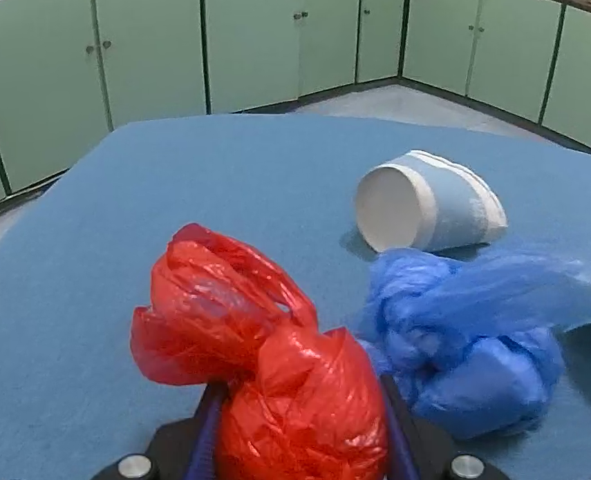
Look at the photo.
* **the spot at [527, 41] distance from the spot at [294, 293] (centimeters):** 233.0
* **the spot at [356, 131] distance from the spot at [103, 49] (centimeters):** 129.1
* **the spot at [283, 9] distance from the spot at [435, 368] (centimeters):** 191.0
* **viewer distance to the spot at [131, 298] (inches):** 8.4
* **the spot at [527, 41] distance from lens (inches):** 70.9
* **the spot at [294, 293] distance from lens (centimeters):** 11.5
